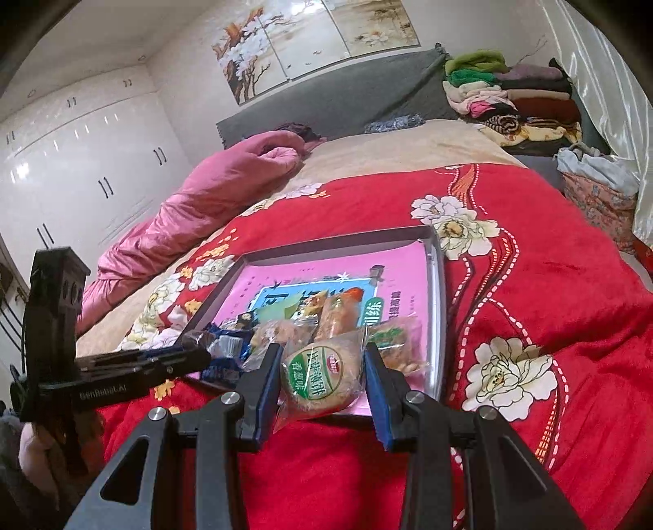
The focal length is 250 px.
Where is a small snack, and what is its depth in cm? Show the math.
Pixel: (341, 312)
Edges: (322, 310), (358, 320)
Span in pixels = √((358 - 322)² + (320 - 310)²) = 37 px
Real span ≈ 3.1 cm
Distance from the camera = focal length · real span / span in pixels = 250 · 3.1 / 37 = 20.9 cm
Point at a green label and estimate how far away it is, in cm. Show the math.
Pixel: (316, 369)
Edges: (288, 374), (341, 371)
Span in pixels = √((341 - 288)² + (374 - 371)²) = 53 px
Real span ≈ 2.5 cm
Distance from the camera = focal length · real span / span in pixels = 250 · 2.5 / 53 = 11.8 cm
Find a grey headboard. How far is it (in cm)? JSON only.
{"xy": [338, 102], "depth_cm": 160.0}
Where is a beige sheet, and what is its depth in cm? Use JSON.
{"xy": [443, 142], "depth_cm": 74.1}
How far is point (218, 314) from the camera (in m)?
0.34
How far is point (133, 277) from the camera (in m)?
0.66
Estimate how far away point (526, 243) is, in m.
0.22
